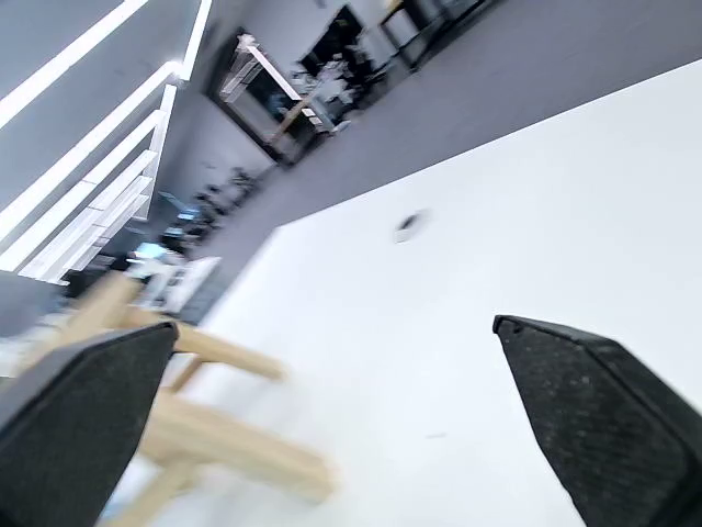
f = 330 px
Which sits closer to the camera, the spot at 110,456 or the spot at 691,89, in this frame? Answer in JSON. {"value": "spot at 110,456"}
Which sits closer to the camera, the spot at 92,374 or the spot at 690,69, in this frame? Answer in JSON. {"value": "spot at 92,374"}
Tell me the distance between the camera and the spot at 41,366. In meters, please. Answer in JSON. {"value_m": 0.063}
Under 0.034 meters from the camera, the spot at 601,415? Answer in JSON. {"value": false}
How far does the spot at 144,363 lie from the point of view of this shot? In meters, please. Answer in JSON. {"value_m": 0.082}
